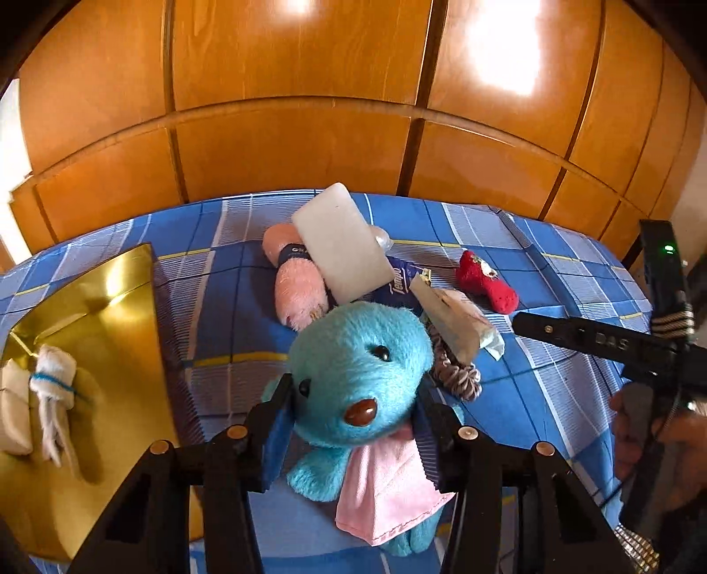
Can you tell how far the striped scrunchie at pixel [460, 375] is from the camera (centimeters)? Approximately 19.4 cm
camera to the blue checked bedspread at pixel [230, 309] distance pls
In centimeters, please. Approximately 22.9 cm
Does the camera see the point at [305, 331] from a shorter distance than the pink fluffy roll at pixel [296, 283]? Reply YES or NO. YES
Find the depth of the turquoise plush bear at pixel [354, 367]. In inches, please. Approximately 3.8 in
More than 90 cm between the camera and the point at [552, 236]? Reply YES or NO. NO
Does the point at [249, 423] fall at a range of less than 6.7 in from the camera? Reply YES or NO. YES
